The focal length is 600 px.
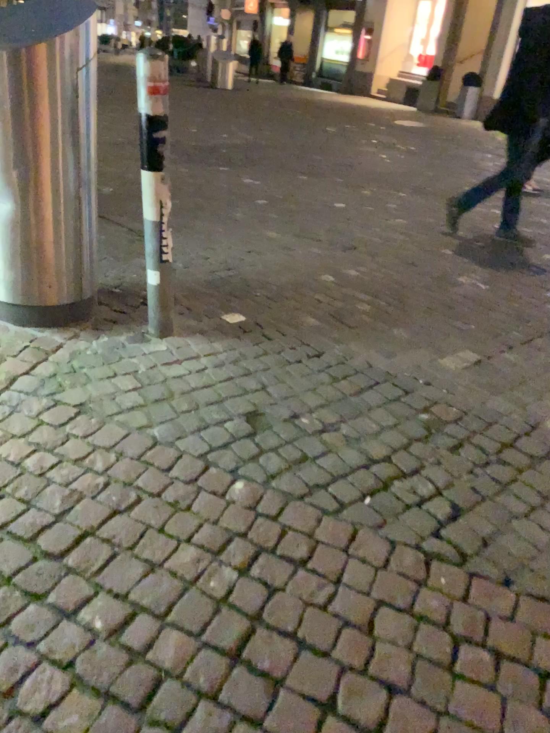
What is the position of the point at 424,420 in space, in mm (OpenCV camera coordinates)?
(580, 241, 2332)

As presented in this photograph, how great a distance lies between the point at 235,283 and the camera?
3406 mm

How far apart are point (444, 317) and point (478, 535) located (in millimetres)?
1641

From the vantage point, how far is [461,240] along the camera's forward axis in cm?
457

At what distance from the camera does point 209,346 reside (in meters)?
2.69

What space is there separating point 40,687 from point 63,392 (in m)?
1.16

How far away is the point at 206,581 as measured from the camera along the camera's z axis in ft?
5.07

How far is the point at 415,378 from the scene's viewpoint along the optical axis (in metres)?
2.62

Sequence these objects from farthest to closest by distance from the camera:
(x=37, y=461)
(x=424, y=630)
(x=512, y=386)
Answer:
(x=512, y=386) → (x=37, y=461) → (x=424, y=630)

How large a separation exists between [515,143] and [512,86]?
0.37m

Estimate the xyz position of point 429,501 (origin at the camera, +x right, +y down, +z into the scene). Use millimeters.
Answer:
(495, 453, 1919)

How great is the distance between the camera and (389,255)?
4129mm

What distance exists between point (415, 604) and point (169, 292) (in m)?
2.02

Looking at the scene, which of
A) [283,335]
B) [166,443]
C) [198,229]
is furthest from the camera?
[198,229]

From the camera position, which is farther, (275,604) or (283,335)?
(283,335)

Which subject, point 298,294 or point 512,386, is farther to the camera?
point 298,294

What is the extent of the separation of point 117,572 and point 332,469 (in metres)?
0.77

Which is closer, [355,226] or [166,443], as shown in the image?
[166,443]

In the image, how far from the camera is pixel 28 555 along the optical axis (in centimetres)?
156

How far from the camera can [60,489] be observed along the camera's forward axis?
5.85 feet

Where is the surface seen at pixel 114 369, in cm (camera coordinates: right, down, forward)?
(-64, 4, 241)

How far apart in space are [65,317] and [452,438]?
1742mm

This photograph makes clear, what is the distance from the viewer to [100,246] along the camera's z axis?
376 centimetres
